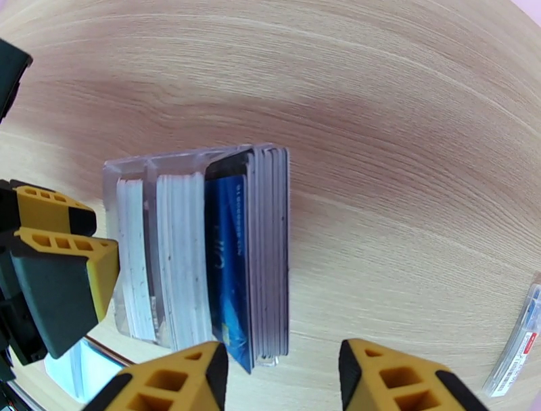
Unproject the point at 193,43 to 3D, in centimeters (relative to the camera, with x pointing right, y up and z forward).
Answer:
(-6.4, 12.6, 17.6)

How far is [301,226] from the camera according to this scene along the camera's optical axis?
182 millimetres

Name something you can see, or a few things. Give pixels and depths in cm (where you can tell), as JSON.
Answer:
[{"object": "printed label", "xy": [517, 345]}, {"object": "blue card", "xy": [230, 270], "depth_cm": 11.1}]

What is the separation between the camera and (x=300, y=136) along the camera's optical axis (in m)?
0.179

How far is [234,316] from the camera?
0.110 metres

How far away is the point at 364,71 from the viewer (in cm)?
17.5

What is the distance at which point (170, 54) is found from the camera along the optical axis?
0.177 m

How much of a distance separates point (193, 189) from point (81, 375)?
0.247m

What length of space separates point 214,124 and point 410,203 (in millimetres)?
143

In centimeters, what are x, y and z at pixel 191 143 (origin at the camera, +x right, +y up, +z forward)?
(-5.8, 4.6, 18.0)

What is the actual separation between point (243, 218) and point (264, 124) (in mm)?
95

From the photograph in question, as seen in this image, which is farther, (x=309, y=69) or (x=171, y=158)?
(x=309, y=69)

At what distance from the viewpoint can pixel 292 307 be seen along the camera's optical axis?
0.184 m

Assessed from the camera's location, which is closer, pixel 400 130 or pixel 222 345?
pixel 222 345

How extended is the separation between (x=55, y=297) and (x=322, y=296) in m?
0.159

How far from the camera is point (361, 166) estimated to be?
7.06 inches

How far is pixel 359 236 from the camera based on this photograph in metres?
0.181

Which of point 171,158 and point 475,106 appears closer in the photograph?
point 171,158
